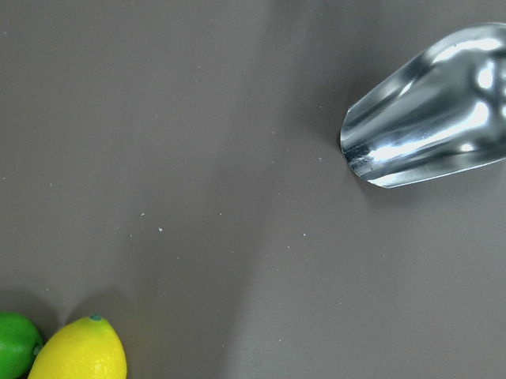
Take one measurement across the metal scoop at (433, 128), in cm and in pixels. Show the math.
Actual span ≈ 9.5 cm
Edges: (415, 56), (446, 174)
Span in pixels = √((446 − 415)² + (174 − 56)²) = 122 px
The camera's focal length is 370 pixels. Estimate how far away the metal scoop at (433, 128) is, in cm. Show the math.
Distance from the camera = focal length × actual span ÷ span in pixels = 370 × 9.5 ÷ 122 = 28.8 cm
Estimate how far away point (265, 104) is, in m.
0.30
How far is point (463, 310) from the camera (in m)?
0.29
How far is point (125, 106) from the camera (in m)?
0.31
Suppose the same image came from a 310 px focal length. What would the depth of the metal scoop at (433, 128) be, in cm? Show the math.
Distance from the camera = focal length × actual span ÷ span in pixels = 310 × 9.5 ÷ 122 = 24.1 cm
